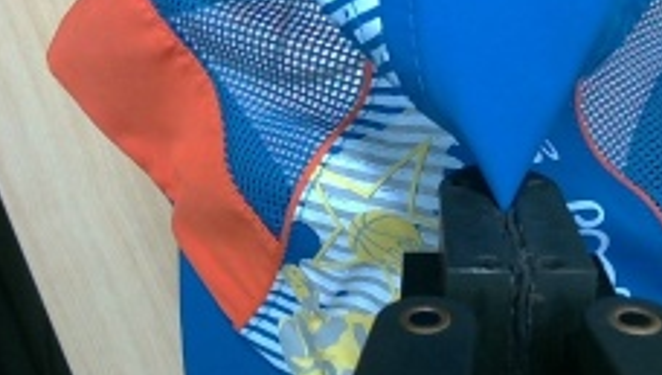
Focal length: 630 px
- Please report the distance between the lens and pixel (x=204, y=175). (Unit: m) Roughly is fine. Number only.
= 0.15
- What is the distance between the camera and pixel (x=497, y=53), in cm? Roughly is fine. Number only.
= 11
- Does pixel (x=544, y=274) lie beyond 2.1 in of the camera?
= yes
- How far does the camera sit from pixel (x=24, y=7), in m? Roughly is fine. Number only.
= 0.43
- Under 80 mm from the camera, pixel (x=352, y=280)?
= no
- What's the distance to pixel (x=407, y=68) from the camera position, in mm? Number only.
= 109
